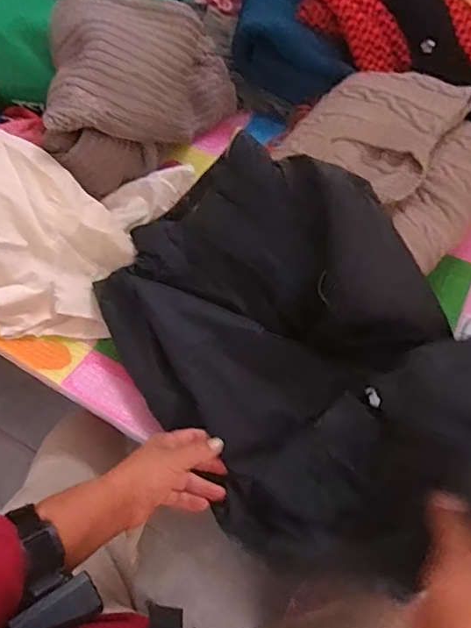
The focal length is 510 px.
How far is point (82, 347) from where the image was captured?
61.9cm

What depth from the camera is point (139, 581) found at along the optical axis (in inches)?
39.31

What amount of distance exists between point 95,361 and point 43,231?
0.555ft

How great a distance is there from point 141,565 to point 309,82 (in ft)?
3.077

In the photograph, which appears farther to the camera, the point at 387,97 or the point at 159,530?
the point at 159,530

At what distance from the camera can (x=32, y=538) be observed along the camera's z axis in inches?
15.06

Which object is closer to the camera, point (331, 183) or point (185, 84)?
point (331, 183)

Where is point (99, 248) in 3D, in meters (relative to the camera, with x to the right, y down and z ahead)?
(-0.174, -0.081, 0.645)

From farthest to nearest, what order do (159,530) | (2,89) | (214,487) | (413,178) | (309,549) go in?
(159,530), (2,89), (413,178), (214,487), (309,549)

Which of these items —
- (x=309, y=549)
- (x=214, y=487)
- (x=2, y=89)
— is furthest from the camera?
(x=2, y=89)

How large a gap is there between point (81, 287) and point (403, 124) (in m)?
0.476

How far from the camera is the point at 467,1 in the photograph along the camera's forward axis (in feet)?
2.829

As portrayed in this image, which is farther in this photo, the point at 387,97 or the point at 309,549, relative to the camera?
the point at 387,97

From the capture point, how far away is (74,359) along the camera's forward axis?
606 millimetres

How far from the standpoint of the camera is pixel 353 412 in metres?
0.566

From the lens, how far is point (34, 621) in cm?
35.7

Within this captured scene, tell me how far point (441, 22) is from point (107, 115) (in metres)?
0.528

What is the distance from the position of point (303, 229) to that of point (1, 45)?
1.776 feet

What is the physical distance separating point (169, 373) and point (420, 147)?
1.437ft

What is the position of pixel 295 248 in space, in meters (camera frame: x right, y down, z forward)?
(0.066, -0.072, 0.606)

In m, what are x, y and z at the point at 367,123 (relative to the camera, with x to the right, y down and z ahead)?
(0.174, -0.254, 0.734)

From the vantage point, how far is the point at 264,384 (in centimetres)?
56.5

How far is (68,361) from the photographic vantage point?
60.2 cm
